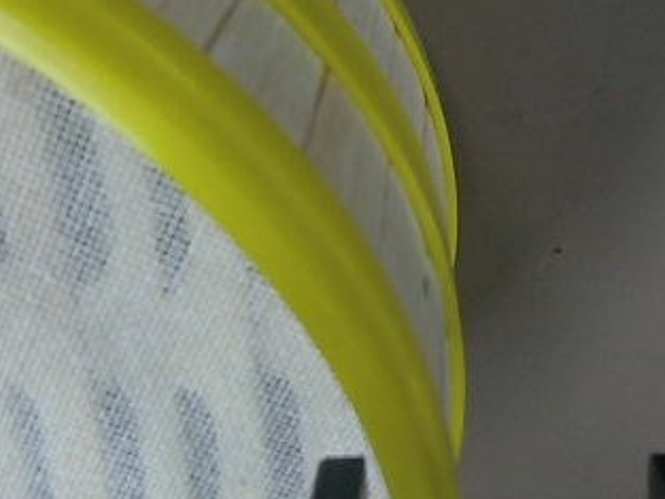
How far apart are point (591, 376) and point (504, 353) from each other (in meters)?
0.025

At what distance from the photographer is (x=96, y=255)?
15.3 cm

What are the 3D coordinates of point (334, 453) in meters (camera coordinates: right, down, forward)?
(0.001, 0.034, 0.169)

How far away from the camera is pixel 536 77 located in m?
0.222

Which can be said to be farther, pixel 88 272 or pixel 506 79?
pixel 506 79

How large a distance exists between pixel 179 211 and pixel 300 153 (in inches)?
1.62

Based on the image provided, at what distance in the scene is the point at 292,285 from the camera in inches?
4.21

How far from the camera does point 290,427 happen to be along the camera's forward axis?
16.8cm

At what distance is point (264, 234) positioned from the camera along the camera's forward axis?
10.5 centimetres

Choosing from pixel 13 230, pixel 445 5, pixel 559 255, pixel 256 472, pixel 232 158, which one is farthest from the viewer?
pixel 559 255

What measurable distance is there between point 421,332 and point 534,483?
0.585ft

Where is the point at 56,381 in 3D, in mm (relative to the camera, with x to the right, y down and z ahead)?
(-44, 21, 167)

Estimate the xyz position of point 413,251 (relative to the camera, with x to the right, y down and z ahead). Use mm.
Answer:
(11, 0, 132)

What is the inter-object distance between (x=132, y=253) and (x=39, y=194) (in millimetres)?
16

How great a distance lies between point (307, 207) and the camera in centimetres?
10.8

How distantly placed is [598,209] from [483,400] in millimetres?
65

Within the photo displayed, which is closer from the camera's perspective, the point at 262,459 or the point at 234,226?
the point at 234,226

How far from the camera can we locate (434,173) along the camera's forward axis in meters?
0.173

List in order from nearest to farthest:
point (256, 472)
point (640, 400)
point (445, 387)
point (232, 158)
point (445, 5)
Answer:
point (232, 158), point (445, 387), point (256, 472), point (445, 5), point (640, 400)

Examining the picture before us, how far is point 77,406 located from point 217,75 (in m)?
0.083

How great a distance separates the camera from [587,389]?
268 millimetres

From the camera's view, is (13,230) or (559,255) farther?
(559,255)

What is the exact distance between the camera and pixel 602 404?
27.0 centimetres
